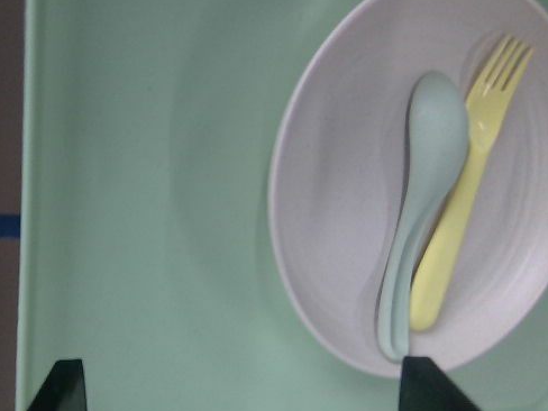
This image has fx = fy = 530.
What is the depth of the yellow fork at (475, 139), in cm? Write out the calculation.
True size ≈ 15.7 cm
Edges: (409, 325), (513, 37)
Apparent size = √((513 − 409)² + (325 − 37)²) = 306 px
Distance from the camera = focal length × true size / apparent size = 530 × 15.7 / 306 = 27.2 cm
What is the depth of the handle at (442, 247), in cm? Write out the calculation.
True size ≈ 10.1 cm
Edges: (415, 330), (475, 149)
Apparent size = √((475 − 415)² + (330 − 149)²) = 191 px
Distance from the camera = focal length × true size / apparent size = 530 × 10.1 / 191 = 28.0 cm
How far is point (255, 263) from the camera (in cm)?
24.9
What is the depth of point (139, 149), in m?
0.215
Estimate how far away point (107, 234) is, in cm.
21.9
